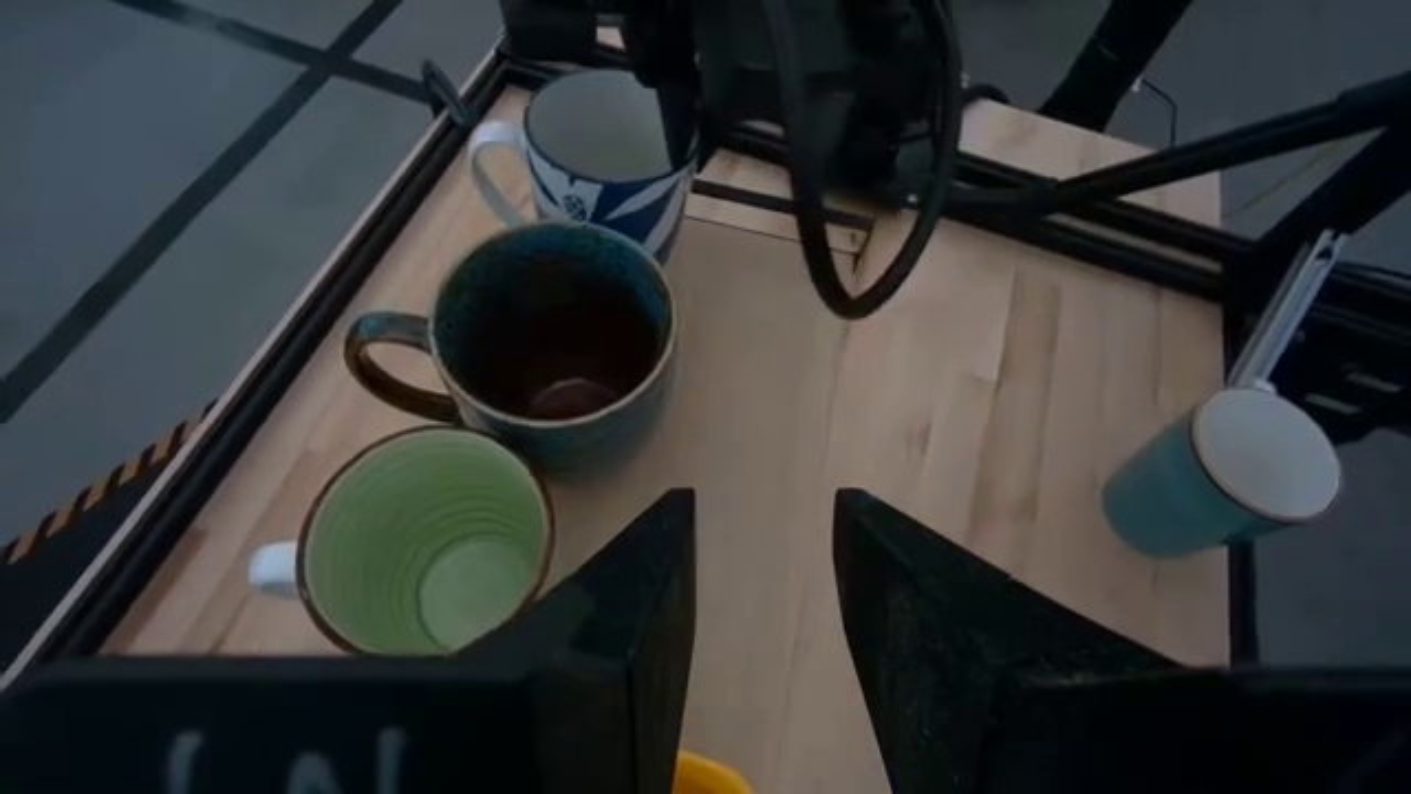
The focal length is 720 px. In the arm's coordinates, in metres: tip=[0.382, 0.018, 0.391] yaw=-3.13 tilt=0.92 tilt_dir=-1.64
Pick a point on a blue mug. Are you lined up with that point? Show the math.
Blue mug: pixel (545, 331)
Spot straight below the gripper: (666, 773)
Offset right in the picture: about -0.073 m
Offset up in the picture: about 0.173 m
Picture right, in the arm's axes = (cos(yaw), sin(yaw)) = (cos(-3.13), sin(-3.13)) = (-1.000, -0.012)
Picture up, in the arm's axes = (-sin(yaw), cos(yaw)) = (0.012, -1.000)
Move = offset right * picture right + offset up * picture up = -0.073 * (-1.000, -0.012) + 0.173 * (0.012, -1.000) = (0.075, -0.172) m
New position = tip + move = (0.382, 0.018) + (0.075, -0.172) = (0.457, -0.154) m
Length of the move = sqrt(0.075^2 + (-0.172)^2) = 0.188 m
Lined up (within 0.02 m)? 0.188 >= 0.02, so no
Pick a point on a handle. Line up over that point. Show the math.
Handle: pixel (384, 327)
Spot straight below the gripper: (666, 773)
Offset right in the picture: about -0.129 m
Offset up in the picture: about 0.138 m
Picture right, in the arm's axes = (cos(yaw), sin(yaw)) = (cos(-3.13), sin(-3.13)) = (-1.000, -0.012)
Picture up, in the arm's axes = (-sin(yaw), cos(yaw)) = (0.012, -1.000)
Move = offset right * picture right + offset up * picture up = -0.129 * (-1.000, -0.012) + 0.138 * (0.012, -1.000) = (0.131, -0.136) m
New position = tip + move = (0.382, 0.018) + (0.131, -0.136) = (0.513, -0.118) m
Length of the move = sqrt(0.131^2 + (-0.136)^2) = 0.189 m
Already lined up (within 0.02 m)? 0.189 >= 0.02, so no
